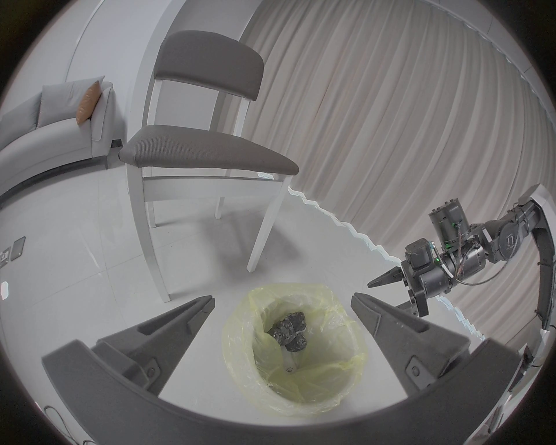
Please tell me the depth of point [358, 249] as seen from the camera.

From the lens, point [358, 249] is about 1.067 m away.

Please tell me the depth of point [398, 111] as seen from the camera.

From the lens, point [398, 111] is about 0.783 m away.

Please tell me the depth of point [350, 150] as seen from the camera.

From the lens, point [350, 150] is about 1.103 m away.

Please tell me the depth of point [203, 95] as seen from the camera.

From the lens, point [203, 95] is about 1.521 m away.

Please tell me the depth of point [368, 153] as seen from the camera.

From the lens, point [368, 153] is about 1.060 m away.

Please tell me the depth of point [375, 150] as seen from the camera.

From the lens, point [375, 150] is about 1.007 m away.

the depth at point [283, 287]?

Relative to the camera, point [283, 287] sits at a depth of 0.301 m.

